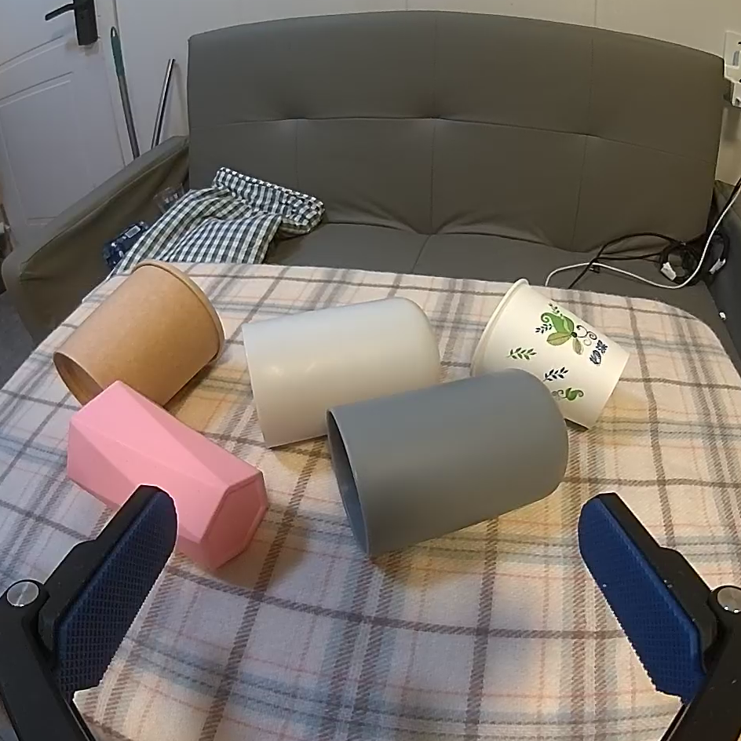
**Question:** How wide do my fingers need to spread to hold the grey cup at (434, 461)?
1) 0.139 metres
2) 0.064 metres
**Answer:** 2

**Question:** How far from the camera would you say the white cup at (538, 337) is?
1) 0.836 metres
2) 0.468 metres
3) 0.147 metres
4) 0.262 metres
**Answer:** 4

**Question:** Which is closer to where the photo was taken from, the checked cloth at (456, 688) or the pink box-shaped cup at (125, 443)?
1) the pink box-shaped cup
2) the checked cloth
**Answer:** 2

